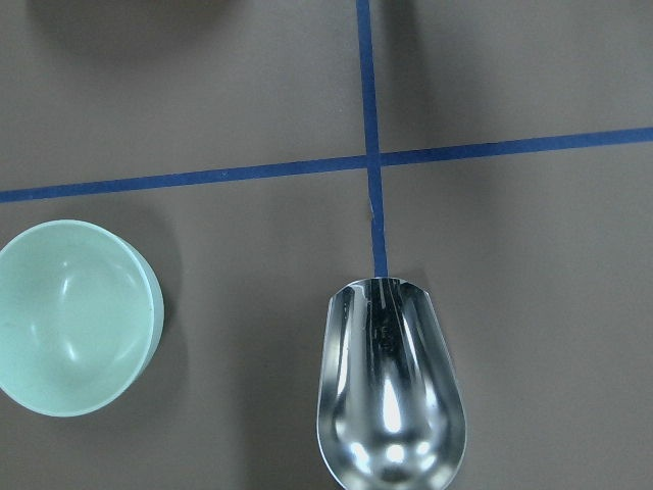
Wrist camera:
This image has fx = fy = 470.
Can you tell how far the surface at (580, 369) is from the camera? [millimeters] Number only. 334
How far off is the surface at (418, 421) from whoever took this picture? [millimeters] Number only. 314
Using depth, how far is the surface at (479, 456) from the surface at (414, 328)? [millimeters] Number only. 106
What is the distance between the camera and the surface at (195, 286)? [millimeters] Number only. 375
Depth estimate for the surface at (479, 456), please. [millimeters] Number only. 339
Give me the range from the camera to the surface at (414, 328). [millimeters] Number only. 332
